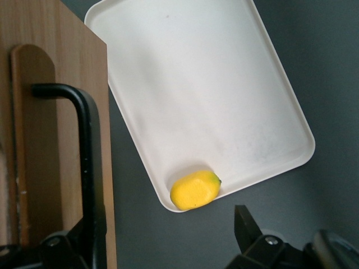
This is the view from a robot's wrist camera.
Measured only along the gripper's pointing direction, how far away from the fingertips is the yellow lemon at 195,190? 166 mm
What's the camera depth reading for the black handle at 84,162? 108 mm
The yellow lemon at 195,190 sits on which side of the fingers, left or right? right
